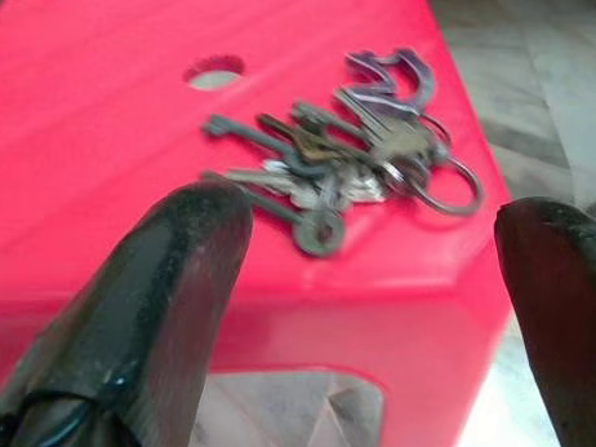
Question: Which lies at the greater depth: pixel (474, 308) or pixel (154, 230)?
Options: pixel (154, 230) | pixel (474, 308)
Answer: pixel (474, 308)

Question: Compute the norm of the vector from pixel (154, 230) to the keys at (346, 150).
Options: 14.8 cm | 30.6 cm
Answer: 14.8 cm

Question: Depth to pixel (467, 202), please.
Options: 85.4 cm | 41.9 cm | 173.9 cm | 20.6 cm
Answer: 20.6 cm

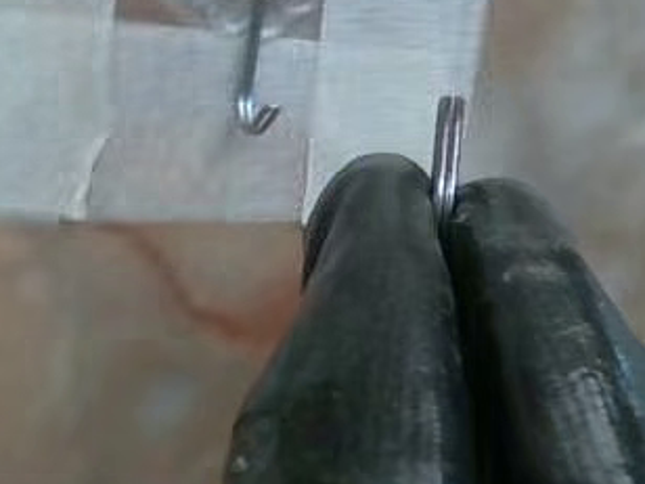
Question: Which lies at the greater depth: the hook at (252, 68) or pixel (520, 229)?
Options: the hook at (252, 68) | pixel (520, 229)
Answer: the hook at (252, 68)

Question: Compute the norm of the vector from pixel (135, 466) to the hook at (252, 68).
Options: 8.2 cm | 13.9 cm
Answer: 8.2 cm

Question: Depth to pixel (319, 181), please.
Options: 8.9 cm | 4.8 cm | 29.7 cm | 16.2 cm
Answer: 16.2 cm

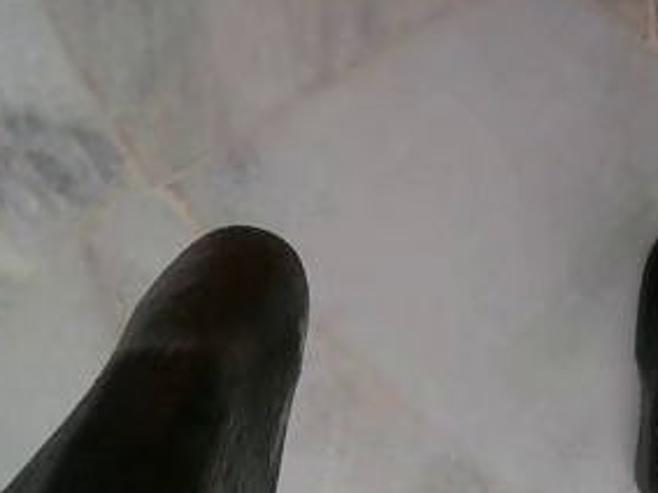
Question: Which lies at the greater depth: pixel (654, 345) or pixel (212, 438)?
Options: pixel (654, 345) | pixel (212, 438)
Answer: pixel (654, 345)

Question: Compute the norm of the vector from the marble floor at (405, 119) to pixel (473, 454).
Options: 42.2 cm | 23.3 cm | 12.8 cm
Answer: 23.3 cm

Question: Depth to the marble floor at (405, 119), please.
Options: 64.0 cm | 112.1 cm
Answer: 64.0 cm

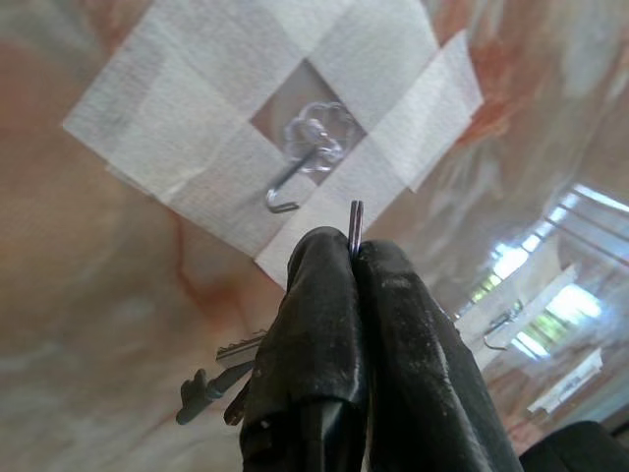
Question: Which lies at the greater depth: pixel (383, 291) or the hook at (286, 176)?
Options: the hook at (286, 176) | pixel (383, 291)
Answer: the hook at (286, 176)

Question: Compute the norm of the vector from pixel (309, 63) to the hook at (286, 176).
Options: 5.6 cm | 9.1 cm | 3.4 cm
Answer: 3.4 cm

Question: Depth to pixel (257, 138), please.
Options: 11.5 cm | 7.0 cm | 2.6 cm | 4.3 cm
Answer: 11.5 cm

